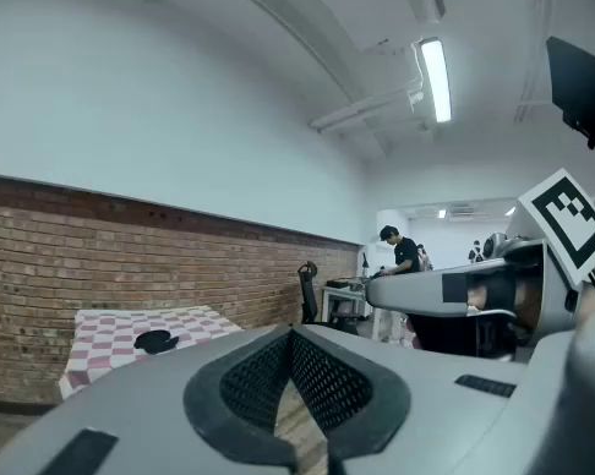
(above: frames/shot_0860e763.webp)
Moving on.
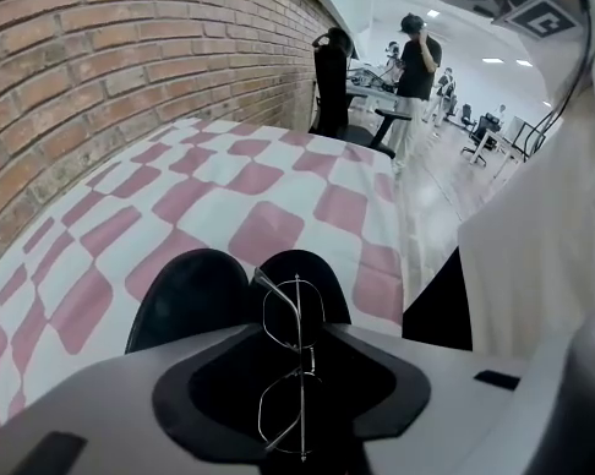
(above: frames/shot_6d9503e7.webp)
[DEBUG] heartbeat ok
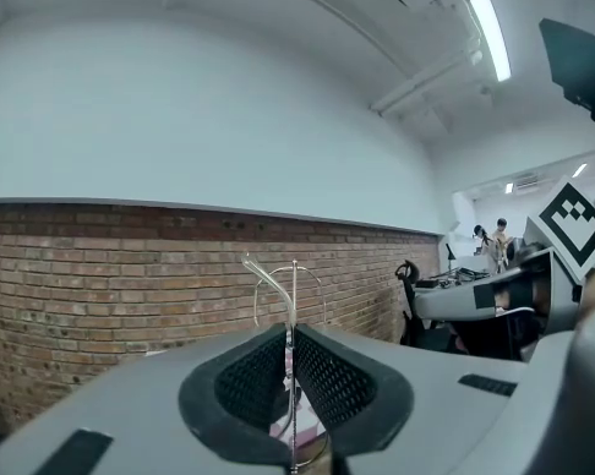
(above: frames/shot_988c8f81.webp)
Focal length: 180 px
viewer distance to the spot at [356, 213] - 4.2 feet
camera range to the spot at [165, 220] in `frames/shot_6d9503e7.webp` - 0.6 feet
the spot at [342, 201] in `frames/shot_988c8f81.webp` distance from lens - 4.0 feet
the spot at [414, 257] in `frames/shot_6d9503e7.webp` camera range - 3.8 feet
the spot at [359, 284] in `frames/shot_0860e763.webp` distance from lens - 7.4 feet
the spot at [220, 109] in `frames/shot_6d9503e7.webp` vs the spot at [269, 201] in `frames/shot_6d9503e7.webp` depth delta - 1.2 feet
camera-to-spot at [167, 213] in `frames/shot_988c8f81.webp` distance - 2.5 feet
